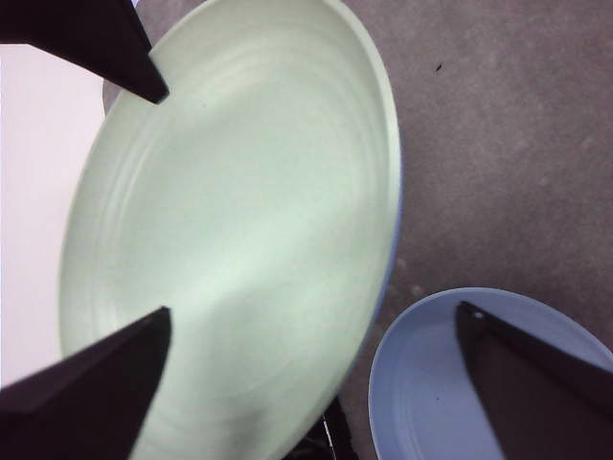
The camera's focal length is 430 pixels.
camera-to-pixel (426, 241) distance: 35 centimetres
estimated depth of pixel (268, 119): 17 centimetres
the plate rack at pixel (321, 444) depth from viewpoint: 40 centimetres
